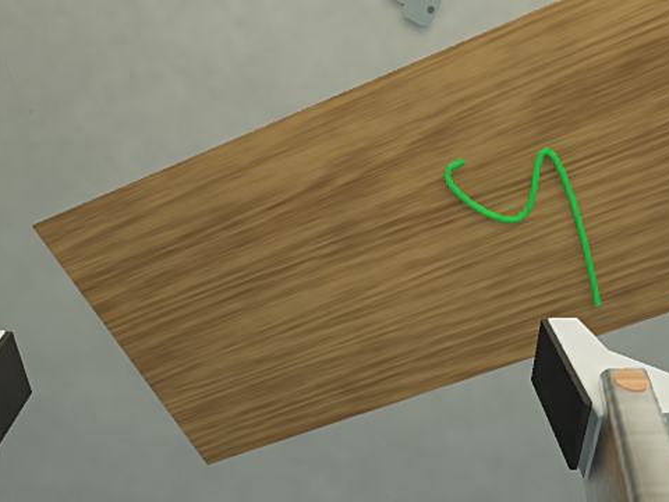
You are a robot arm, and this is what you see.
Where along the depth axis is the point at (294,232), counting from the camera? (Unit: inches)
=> 15.7 in
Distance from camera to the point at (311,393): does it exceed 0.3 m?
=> Yes
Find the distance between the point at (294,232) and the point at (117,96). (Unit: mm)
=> 131 mm
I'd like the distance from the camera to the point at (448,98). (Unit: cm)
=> 35.8 cm
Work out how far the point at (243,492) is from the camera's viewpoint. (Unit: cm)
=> 51.1 cm
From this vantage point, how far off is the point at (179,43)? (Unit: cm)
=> 34.7 cm
